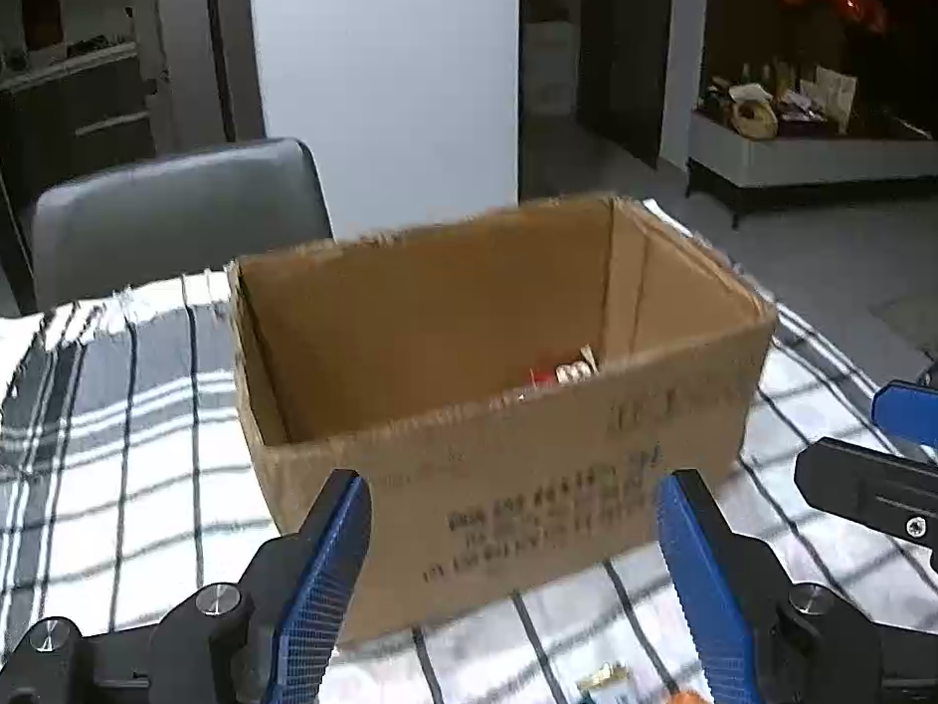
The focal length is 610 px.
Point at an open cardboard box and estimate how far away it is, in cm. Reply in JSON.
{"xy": [500, 406], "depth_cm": 21.4}
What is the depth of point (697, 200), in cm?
257.8
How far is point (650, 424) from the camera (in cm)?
25.7
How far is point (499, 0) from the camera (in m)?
1.24
